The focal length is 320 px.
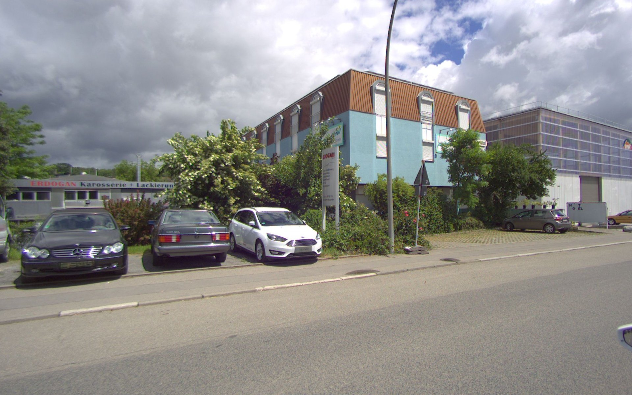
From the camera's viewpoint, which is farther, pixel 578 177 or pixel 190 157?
pixel 578 177

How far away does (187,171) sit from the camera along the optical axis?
1277 cm

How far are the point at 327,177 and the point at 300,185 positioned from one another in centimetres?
272

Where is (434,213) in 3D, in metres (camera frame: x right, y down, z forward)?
(7.74, 0.89, 21.58)

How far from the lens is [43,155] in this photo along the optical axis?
34.8 meters

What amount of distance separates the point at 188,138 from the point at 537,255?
1480cm

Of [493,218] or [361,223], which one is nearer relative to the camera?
[361,223]

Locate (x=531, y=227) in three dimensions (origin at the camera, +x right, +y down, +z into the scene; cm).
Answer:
(1466, 186, 2227)

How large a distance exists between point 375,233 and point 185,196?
796cm

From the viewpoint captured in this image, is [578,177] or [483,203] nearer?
[483,203]

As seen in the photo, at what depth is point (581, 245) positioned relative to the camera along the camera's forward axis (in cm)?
1317

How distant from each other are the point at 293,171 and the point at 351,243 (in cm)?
528

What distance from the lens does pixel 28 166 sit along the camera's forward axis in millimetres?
32995

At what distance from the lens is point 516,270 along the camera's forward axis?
25.5 ft

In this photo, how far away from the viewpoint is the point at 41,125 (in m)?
35.6

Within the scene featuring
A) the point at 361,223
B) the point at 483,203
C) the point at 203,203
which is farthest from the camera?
the point at 483,203

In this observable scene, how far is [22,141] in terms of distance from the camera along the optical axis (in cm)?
3240

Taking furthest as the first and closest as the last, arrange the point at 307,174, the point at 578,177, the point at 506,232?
the point at 578,177 → the point at 506,232 → the point at 307,174

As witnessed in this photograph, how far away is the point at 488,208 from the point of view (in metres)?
24.7

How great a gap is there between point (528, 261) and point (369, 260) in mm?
4441

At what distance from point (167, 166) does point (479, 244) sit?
13.6 metres

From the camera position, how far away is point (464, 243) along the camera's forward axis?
12.9 m

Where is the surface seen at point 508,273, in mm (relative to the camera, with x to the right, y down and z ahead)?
(4473, 1654, 7634)
